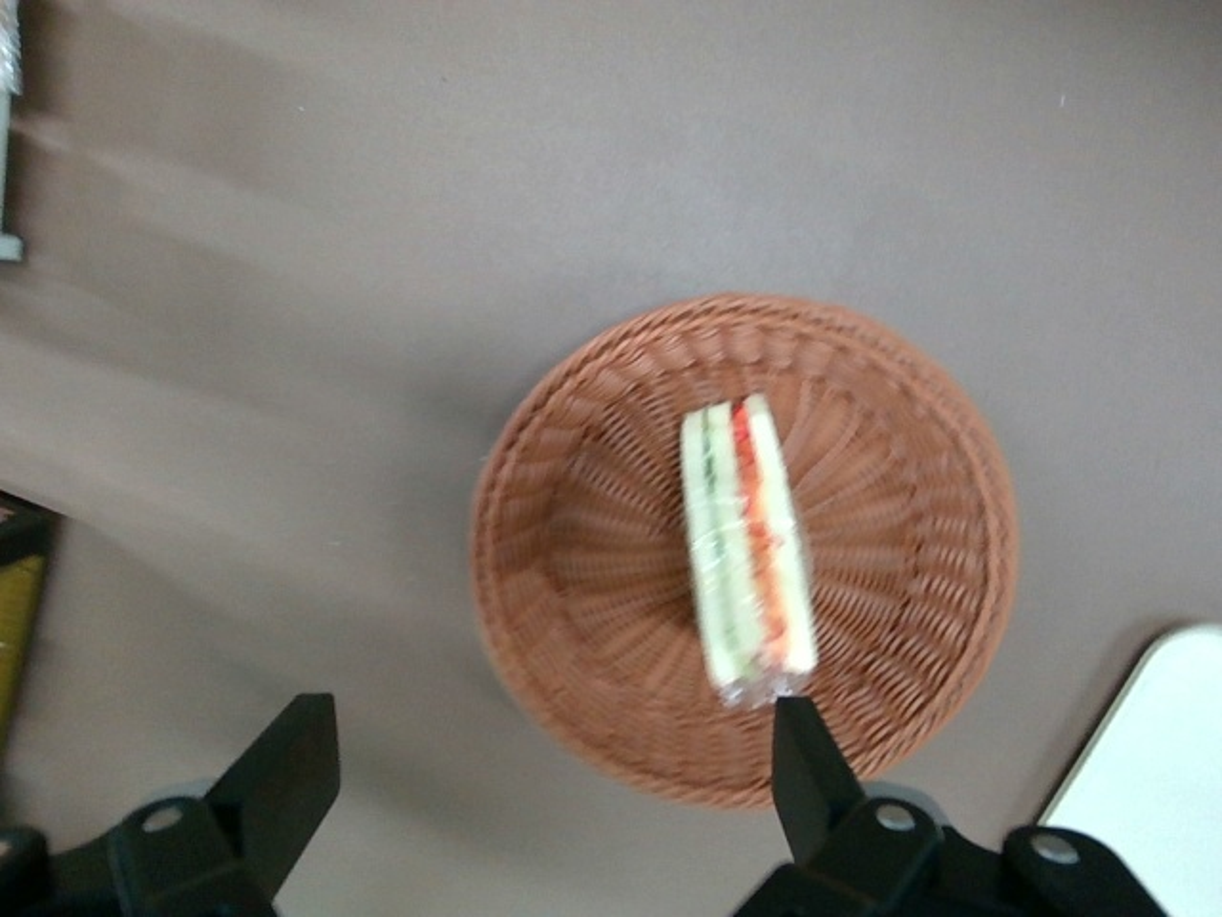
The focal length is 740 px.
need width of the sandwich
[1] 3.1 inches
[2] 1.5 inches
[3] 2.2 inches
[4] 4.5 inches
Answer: 3
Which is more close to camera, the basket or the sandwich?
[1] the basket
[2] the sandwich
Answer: 2
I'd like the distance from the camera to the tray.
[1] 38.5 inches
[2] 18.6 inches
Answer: 2
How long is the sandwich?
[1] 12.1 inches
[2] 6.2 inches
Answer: 2
